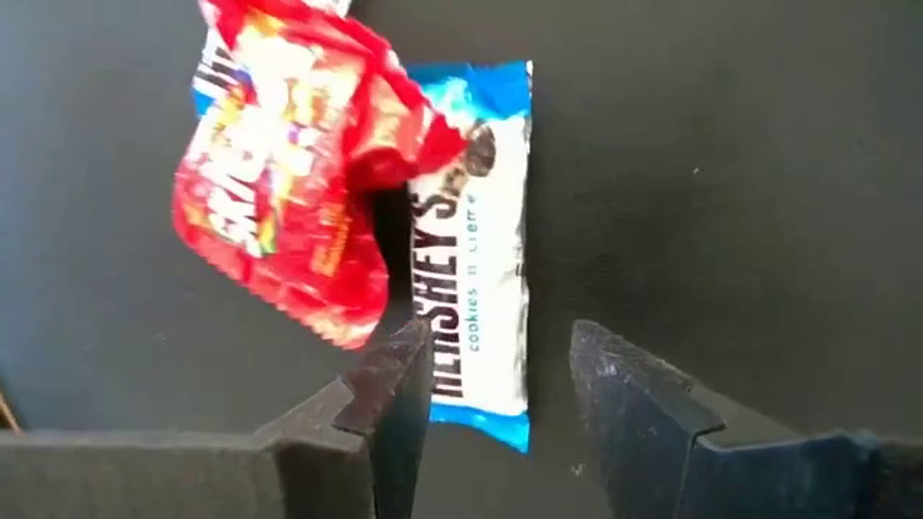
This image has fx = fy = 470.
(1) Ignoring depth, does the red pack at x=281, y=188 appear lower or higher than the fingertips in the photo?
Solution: higher
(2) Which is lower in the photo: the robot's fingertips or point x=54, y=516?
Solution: point x=54, y=516
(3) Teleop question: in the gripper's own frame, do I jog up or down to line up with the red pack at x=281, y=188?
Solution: up
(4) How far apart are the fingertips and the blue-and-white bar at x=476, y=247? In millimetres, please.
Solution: approximately 24 mm
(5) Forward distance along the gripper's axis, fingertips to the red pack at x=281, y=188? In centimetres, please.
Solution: approximately 0.8 cm
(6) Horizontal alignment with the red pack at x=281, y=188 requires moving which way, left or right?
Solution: left
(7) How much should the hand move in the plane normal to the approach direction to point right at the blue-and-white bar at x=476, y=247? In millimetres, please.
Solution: left: 7 mm, up: 21 mm
